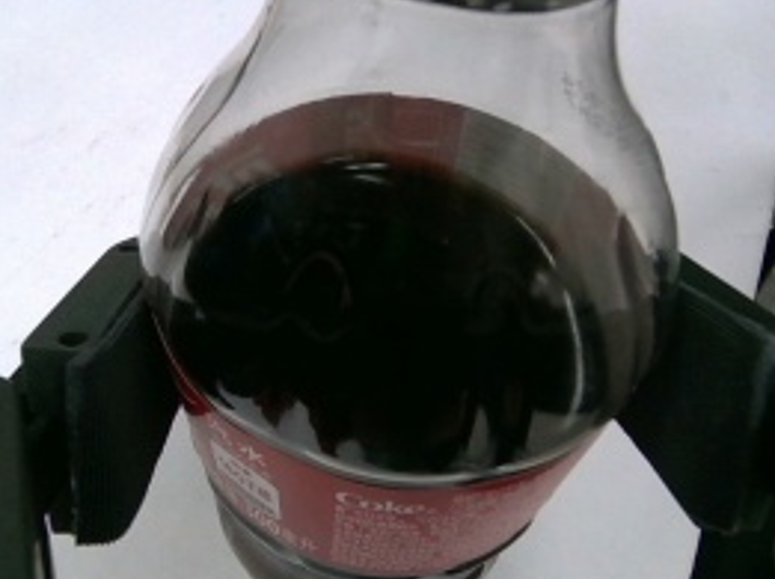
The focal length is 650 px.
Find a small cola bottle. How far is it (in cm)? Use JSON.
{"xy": [408, 247], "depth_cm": 6.5}
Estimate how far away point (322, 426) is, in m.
0.07
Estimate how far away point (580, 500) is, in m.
0.20
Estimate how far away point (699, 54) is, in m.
0.34
